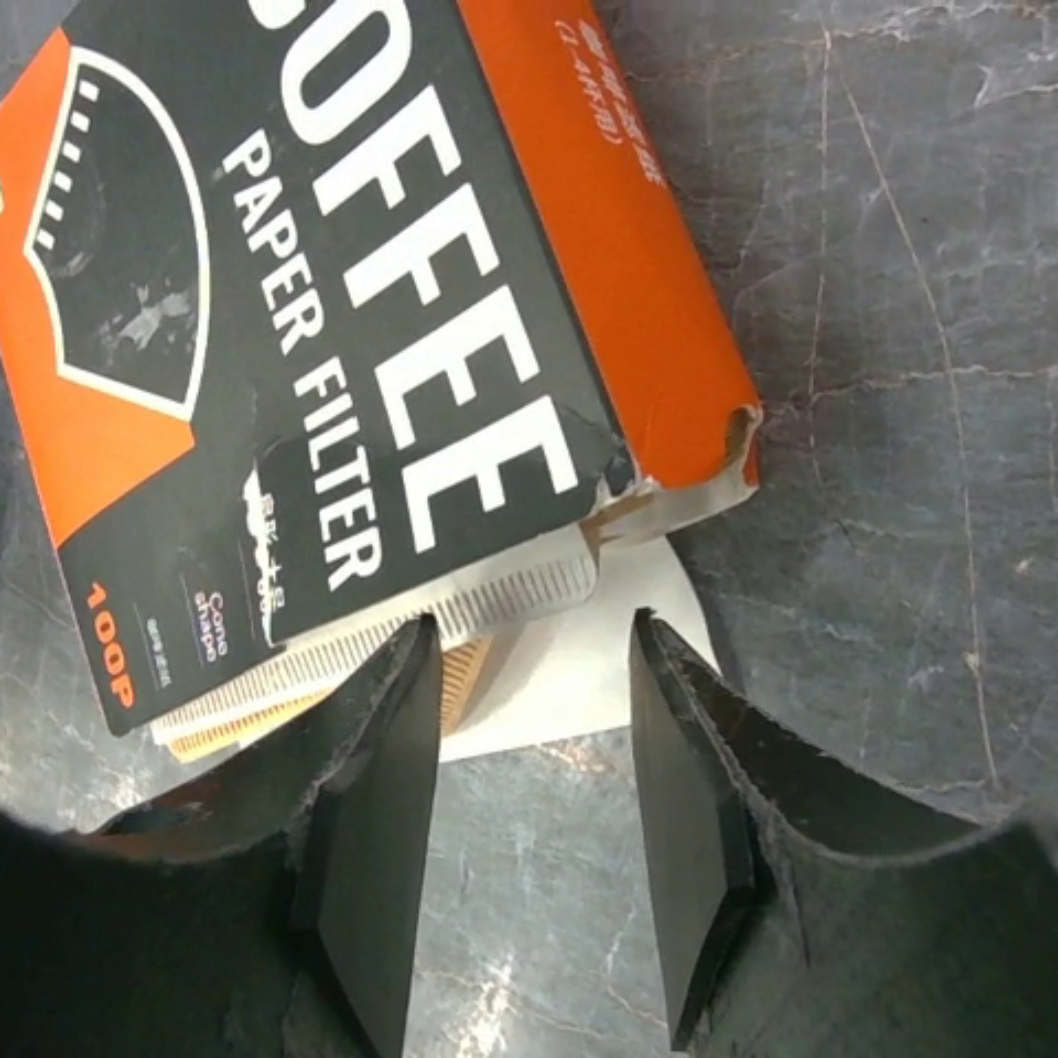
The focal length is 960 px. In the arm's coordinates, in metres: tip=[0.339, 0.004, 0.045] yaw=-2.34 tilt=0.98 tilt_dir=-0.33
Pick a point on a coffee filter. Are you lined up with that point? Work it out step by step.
Coffee filter: at (574, 688)
Where the gripper would land if it went straight down: (534, 639)
Gap right in the picture ≈ -0.015 m (measured parallel to the ground, though from here the point appears right of the landing spot)
Gap up in the picture ≈ -0.016 m
Picture right, in the arm's axes = (cos(yaw), sin(yaw)) = (cos(-2.34), sin(-2.34)) = (-0.696, -0.718)
Picture up, in the arm's axes = (-sin(yaw), cos(yaw)) = (0.718, -0.696)
Move = gap right · picture right + gap up · picture up = -0.015 · (-0.696, -0.718) + (-0.016) · (0.718, -0.696) = (-0.001, 0.022) m
New position = tip + move = (0.339, 0.004) + (-0.001, 0.022) = (0.338, 0.026) m
Length of the move = √((-0.001)² + 0.022²) = 0.022 m
Lined up (within 0.02 m)? 0.022 ≥ 0.02, so no
